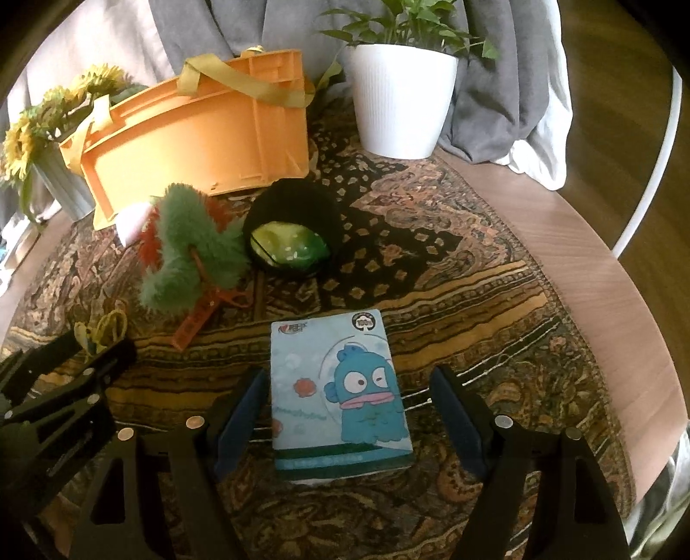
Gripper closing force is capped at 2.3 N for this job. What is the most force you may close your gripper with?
2.3 N
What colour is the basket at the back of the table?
Orange
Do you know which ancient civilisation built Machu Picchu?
Machu Picchu was built by the Inca civilisation.
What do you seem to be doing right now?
Reaching to grasp a flat pack
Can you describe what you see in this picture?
A gripper is over a patterned cloth on a wooden table, with a light-blue cartoon pack between its fingers and a fuzzy green item, a dark round object, an orange basket and plants beyond.
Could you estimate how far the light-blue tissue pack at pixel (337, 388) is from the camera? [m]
approx. 0.099 meters
